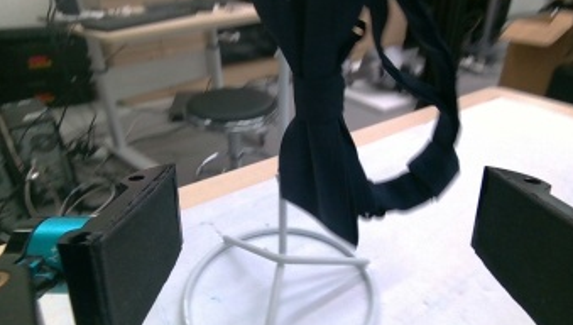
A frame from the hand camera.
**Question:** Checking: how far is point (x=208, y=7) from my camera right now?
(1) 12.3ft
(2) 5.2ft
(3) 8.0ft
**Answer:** 2

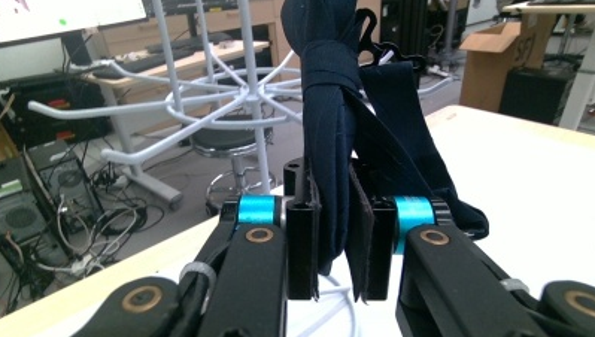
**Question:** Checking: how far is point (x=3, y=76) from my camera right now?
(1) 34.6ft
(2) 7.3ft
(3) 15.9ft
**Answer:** 2

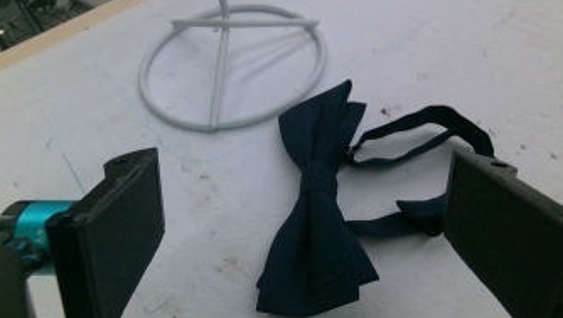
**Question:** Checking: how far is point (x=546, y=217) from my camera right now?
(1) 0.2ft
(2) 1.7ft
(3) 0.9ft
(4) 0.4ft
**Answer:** 1

